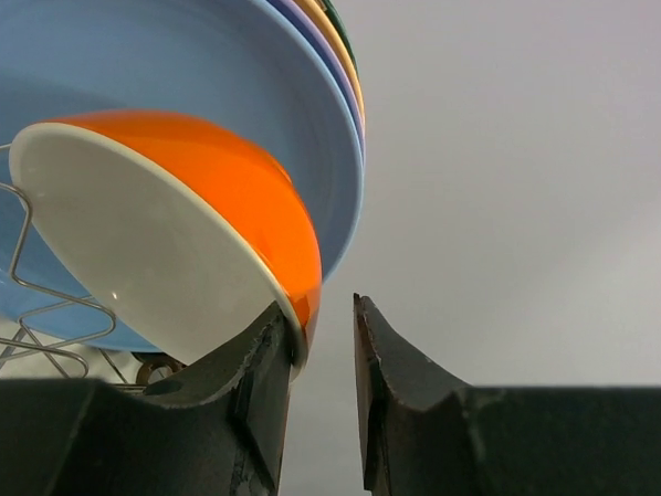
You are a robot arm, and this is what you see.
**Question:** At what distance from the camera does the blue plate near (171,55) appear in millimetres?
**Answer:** 169 mm

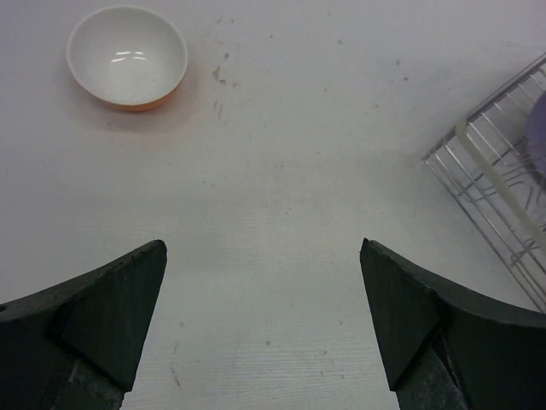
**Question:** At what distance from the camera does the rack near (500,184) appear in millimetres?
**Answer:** 331 mm

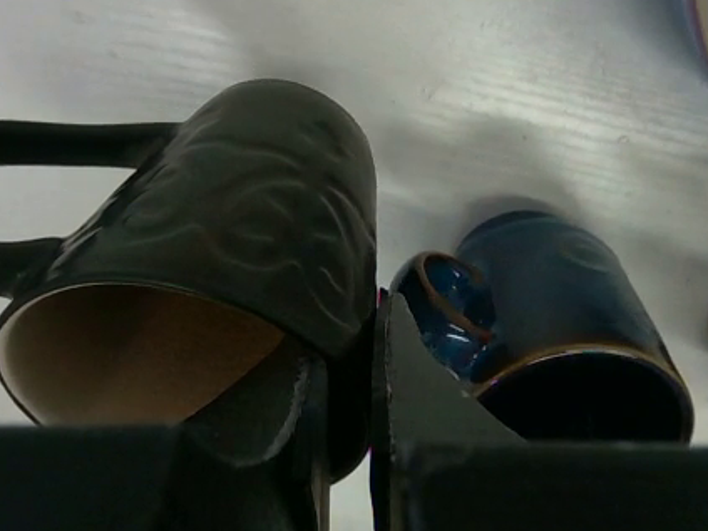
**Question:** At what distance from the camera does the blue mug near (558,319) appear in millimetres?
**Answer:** 167 mm

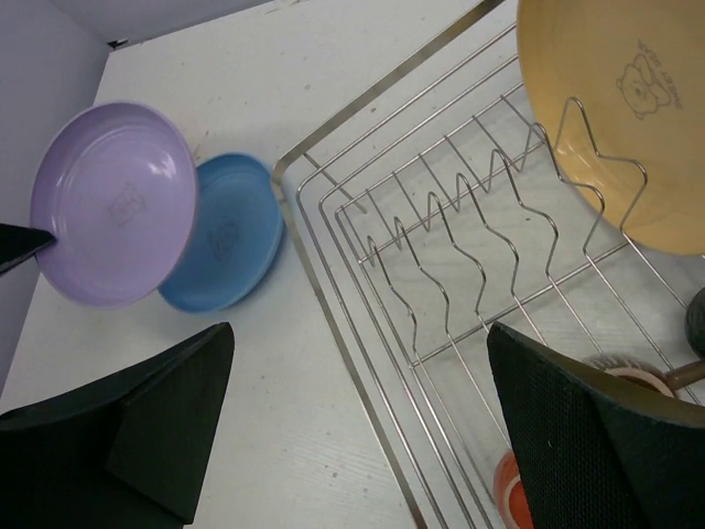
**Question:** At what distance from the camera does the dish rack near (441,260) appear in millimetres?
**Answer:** 395 mm

